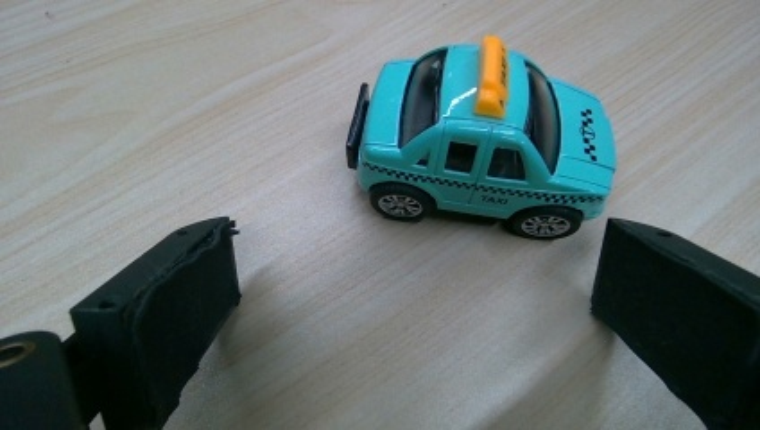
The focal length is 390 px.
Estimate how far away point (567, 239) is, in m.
0.107
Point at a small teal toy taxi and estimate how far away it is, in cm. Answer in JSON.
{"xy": [484, 135], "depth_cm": 8.6}
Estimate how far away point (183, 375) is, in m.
0.068
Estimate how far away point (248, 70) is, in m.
0.135
